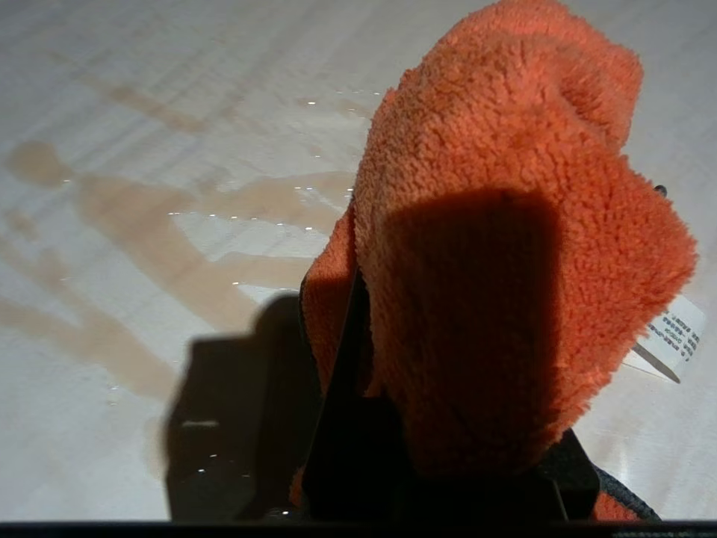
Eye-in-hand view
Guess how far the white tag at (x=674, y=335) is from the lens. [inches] 4.8
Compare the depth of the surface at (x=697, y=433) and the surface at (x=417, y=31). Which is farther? surface at (x=417, y=31)
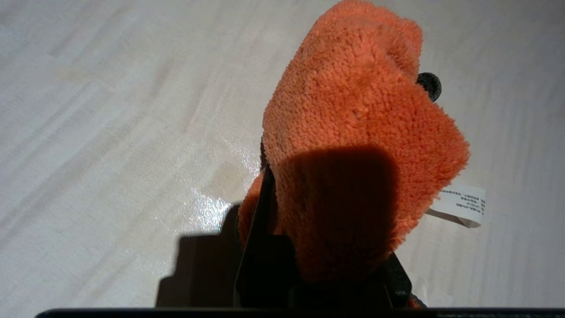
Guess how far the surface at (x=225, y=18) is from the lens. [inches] 5.2
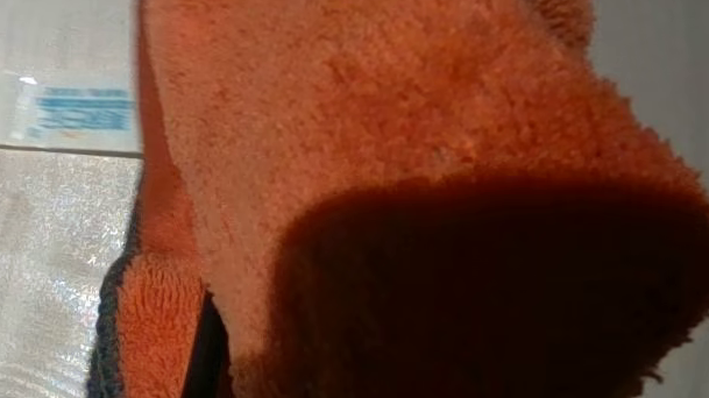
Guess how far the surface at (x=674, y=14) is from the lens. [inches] 8.7
